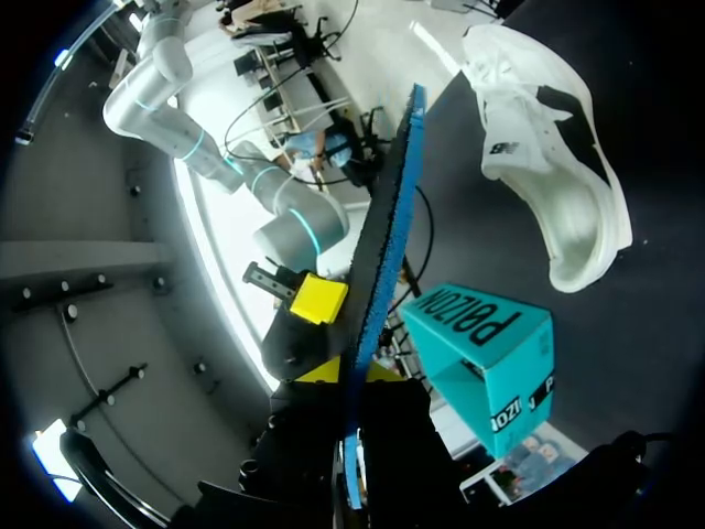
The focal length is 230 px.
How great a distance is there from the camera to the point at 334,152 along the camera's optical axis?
1.893m

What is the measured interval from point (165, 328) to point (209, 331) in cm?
67.0

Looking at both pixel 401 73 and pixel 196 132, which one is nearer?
pixel 196 132

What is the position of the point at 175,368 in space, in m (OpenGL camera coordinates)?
(-2.179, -1.203, -2.049)

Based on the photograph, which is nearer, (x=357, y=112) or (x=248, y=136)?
(x=357, y=112)

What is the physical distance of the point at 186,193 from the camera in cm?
247.9

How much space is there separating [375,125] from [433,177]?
2168 millimetres

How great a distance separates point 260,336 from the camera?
3.120 metres

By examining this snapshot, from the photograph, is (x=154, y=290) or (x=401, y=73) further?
(x=154, y=290)

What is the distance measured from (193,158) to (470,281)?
27.99 inches

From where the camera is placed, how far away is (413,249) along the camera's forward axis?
78.8 cm

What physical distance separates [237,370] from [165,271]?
1761mm

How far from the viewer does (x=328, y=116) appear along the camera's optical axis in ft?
9.659

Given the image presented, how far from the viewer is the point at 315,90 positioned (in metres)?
2.982

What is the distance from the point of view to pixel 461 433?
2197mm

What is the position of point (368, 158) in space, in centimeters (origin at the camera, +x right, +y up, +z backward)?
(16.0, 117.7, -223.6)

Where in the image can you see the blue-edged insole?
(386, 244)

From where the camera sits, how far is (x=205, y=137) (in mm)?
390

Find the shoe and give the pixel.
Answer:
(551, 187)
